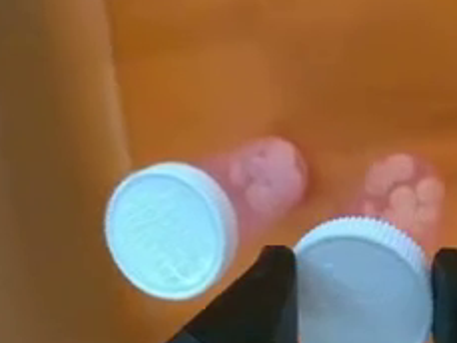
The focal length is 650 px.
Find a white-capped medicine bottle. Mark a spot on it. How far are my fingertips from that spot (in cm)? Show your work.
Where the fingertips would meet: at (367, 276), depth: about 11.0 cm
White-capped medicine bottle: at (362, 300), depth: about 10.4 cm
Ahead = object depth - fingertip depth = 10.4 - 11.0 = -0.6 cm
Right of the fingertips: about -0.1 cm
Down from the fingertips: about 0.3 cm
Total distance = sqrt(ahead^2 + right^2 + down^2) = sqrt((-0.6)^2 + (-0.1)^2 + 0.3^2) = 0.7 cm
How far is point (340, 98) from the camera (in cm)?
17.4
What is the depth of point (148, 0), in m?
0.184
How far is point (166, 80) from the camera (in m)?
0.187
